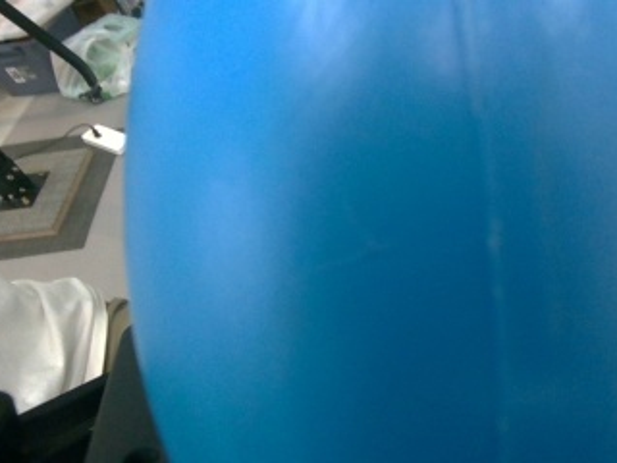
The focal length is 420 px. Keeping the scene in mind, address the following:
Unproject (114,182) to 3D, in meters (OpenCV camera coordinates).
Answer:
(-0.680, -0.174, 1.513)

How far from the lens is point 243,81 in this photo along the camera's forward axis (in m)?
0.05

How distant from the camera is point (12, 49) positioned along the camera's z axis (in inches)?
74.66

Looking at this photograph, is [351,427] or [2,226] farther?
[2,226]

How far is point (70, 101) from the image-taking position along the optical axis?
1.95 metres

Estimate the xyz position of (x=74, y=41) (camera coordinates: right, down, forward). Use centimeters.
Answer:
(-102.9, -83.8, 189.4)

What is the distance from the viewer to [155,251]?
0.204 feet

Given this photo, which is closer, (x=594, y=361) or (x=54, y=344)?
(x=594, y=361)

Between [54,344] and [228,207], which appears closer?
[228,207]

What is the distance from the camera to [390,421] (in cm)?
5.1

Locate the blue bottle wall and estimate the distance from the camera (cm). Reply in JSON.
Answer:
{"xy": [436, 232], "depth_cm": 4.8}

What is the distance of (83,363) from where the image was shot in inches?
15.51

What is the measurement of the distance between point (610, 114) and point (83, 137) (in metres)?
1.94

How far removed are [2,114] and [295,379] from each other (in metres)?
2.39

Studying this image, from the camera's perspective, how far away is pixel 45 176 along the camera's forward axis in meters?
1.59

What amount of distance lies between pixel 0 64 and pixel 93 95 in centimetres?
46.9

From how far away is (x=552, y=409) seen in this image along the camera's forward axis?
49mm

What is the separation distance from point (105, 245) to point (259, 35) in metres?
1.40
